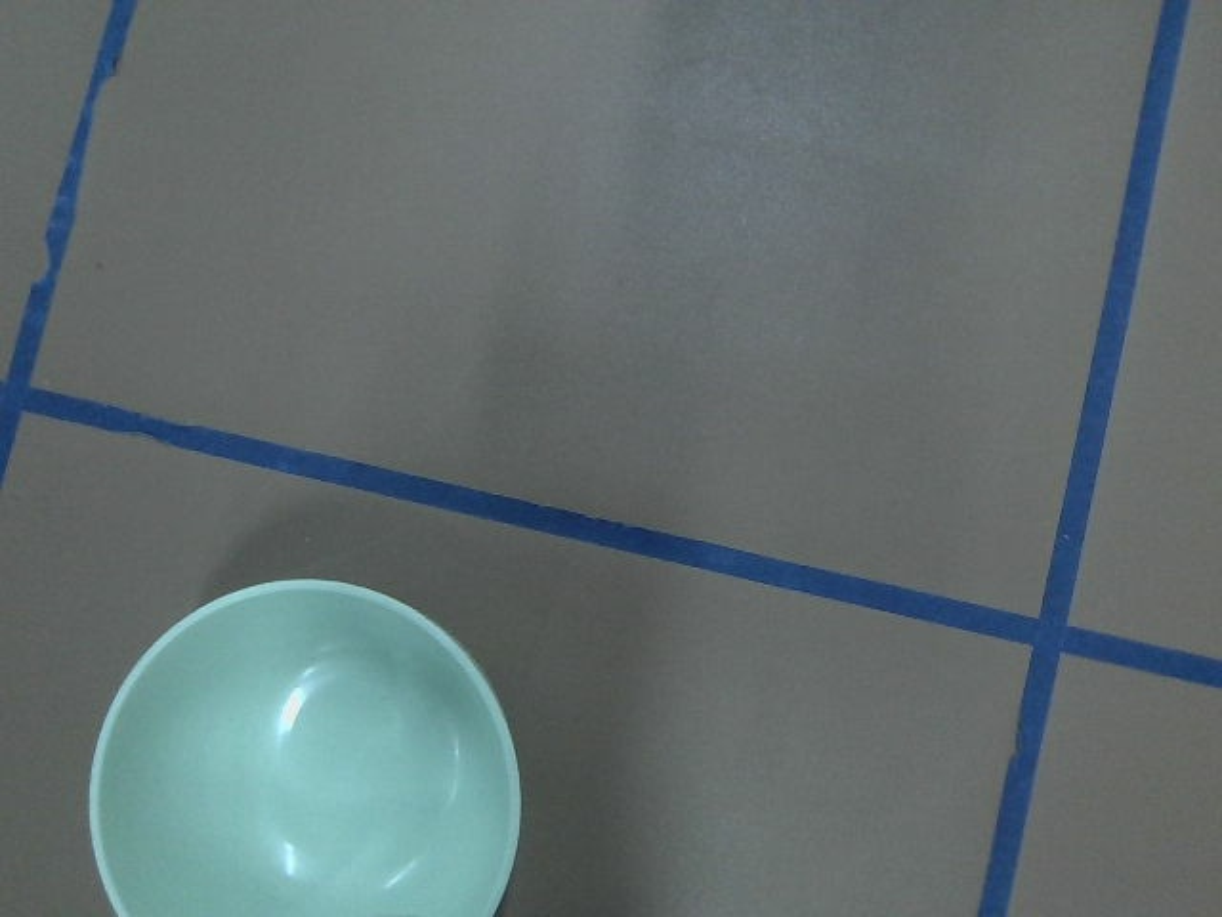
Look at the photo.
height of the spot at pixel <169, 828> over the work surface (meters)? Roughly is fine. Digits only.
0.03
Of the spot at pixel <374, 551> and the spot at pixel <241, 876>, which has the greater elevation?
spot at pixel <241, 876>
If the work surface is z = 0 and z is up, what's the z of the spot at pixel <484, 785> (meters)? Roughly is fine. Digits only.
0.03
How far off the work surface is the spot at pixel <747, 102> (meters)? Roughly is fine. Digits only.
0.00
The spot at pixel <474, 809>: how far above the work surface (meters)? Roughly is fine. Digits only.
0.02
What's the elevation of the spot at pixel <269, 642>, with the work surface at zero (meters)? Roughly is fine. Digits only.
0.03
